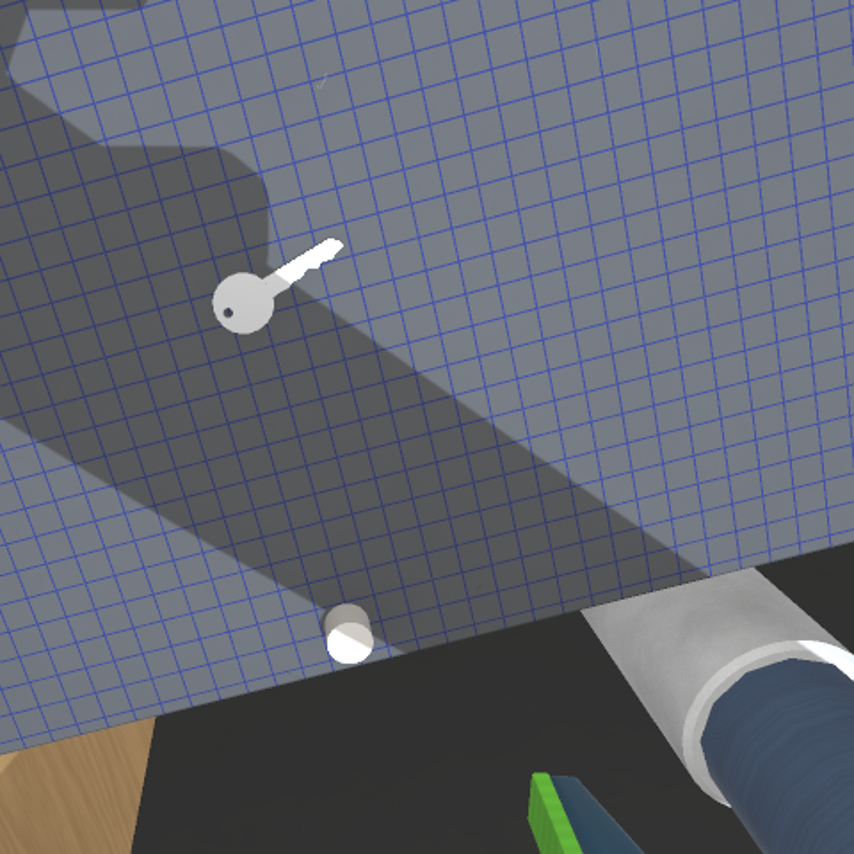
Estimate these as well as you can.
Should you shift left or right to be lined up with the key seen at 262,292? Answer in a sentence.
I'm going with right.
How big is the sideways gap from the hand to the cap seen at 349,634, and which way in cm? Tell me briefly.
Around 5.6cm right.
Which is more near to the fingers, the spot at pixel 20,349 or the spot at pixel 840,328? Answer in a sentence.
That would be the spot at pixel 20,349.
